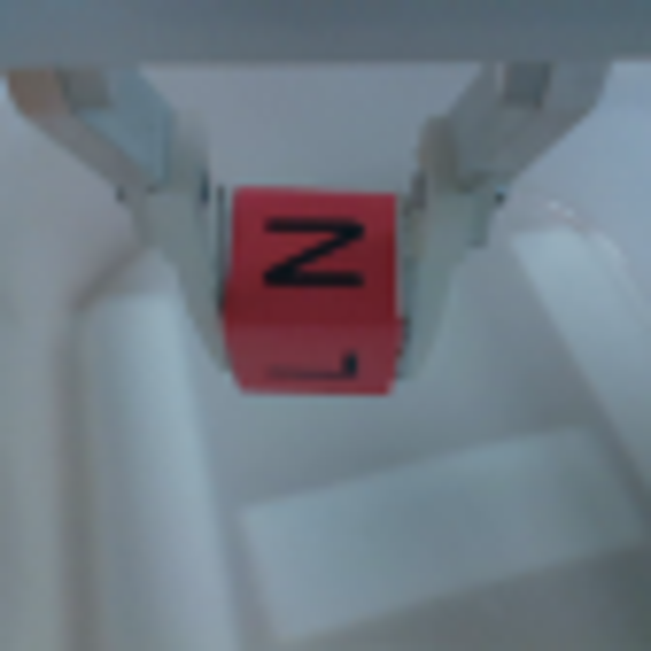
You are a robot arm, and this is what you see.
Input: Tell me if the surface at (112, 275) is beyond 28 centimeters from the camera. True or false?
Output: True
Input: Tell me if the surface at (538, 592) is beyond 43 centimeters from the camera. True or false?
Output: False
Input: Tell me if the surface at (205, 592) is beyond 10 centimeters from the camera. True or false?
Output: True
Input: Tell me if the surface at (313, 476) is beyond 53 centimeters from the camera. True or false?
Output: False
Input: Tell me if the surface at (507, 282) is beyond 90 centimeters from the camera. True or false?
Output: False
